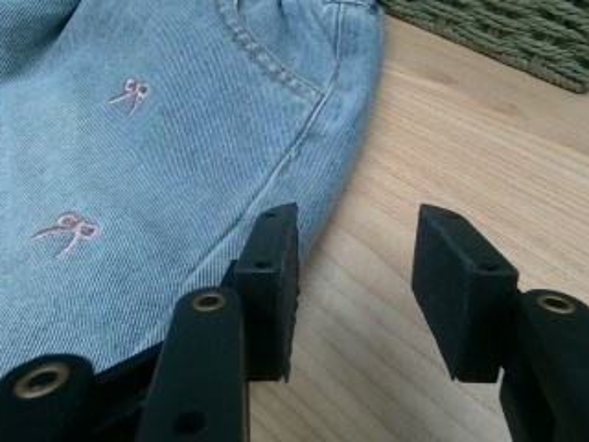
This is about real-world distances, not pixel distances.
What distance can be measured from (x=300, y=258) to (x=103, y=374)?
0.082 meters

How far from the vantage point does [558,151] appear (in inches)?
6.79

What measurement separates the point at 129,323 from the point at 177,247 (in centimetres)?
2.8

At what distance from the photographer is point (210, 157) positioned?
0.157 metres

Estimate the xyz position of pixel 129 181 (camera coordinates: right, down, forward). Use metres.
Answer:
(-0.063, -0.015, 0.156)

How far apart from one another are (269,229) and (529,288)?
0.335ft

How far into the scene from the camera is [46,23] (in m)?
0.193

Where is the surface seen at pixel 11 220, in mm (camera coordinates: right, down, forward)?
(-95, 0, 140)

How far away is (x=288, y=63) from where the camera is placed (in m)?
0.183

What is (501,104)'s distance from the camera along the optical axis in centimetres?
19.0

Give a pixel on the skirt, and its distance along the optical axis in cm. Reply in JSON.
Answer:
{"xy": [115, 139], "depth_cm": 16.6}

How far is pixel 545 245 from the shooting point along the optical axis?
14.5 centimetres

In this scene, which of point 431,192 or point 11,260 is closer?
point 11,260

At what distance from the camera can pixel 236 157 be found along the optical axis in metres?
0.157

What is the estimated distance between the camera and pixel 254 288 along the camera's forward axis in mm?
73

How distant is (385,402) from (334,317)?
0.030 meters

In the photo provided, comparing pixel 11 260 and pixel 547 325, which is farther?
pixel 11 260
